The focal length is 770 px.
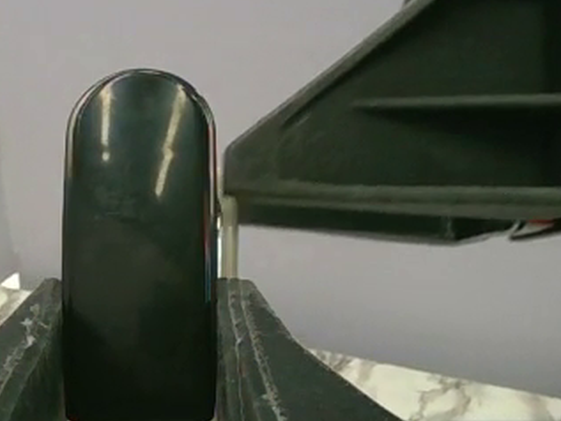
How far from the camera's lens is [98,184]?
13.1 cm

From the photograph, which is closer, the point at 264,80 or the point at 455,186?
the point at 455,186

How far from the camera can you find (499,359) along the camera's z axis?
0.820 meters

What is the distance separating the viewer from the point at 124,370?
0.125 m

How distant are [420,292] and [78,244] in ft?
2.353

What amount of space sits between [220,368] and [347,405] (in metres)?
0.037

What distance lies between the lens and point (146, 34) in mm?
810

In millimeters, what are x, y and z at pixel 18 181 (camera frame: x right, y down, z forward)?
(-329, -37, 931)

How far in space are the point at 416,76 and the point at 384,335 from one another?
0.687m

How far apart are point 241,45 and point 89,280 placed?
68.0cm

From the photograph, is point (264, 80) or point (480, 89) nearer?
point (480, 89)

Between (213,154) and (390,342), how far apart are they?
2.422 feet

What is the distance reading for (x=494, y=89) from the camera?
0.616 feet

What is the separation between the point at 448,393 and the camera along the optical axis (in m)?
0.759

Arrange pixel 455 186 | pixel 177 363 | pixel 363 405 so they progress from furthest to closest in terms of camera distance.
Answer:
pixel 455 186 > pixel 177 363 > pixel 363 405

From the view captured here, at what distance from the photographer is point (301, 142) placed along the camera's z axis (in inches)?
7.17

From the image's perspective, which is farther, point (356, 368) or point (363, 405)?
point (356, 368)

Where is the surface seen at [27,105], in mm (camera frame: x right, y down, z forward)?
(-303, -126, 886)

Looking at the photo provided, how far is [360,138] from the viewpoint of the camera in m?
0.184

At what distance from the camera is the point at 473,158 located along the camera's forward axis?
0.186 m

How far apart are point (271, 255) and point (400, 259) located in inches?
5.48

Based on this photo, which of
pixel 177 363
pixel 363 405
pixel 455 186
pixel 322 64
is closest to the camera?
pixel 363 405

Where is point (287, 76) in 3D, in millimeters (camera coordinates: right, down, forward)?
(5, -135, 780)
